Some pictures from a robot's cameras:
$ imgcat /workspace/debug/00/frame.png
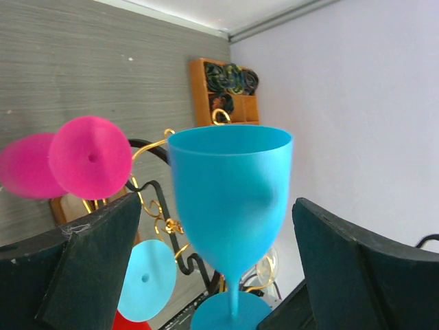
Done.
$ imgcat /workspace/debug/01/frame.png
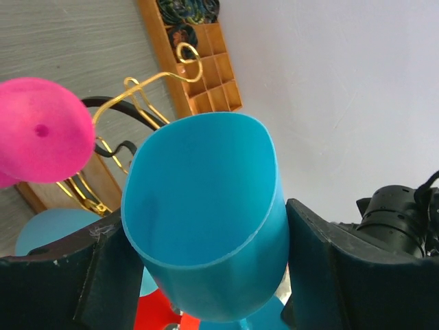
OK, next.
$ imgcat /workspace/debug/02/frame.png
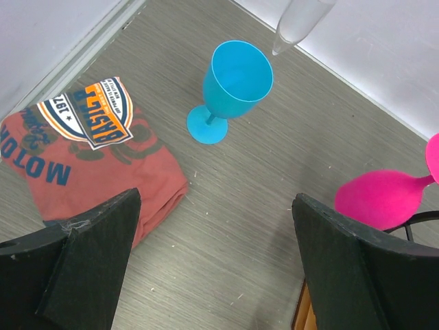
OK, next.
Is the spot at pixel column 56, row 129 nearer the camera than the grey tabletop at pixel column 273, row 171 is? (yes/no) Yes
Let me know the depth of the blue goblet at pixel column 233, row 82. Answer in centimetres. Roughly 40.1 cm
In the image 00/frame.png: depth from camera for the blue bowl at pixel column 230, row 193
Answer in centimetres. Roughly 15.7 cm
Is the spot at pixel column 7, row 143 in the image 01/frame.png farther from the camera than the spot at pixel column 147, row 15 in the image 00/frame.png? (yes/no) No
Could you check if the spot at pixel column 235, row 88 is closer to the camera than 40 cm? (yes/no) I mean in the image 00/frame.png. No
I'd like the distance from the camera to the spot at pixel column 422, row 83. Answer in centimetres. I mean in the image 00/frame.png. Roughly 64.0 cm
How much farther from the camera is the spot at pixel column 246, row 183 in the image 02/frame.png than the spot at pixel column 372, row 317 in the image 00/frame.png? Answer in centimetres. 39.6 cm
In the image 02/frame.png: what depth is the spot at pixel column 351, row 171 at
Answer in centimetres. Roughly 54.3 cm
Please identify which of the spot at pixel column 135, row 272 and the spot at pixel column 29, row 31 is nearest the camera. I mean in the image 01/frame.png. The spot at pixel column 135, row 272
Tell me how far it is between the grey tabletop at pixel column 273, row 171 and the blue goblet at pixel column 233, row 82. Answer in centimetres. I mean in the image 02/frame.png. Roughly 18.0 cm
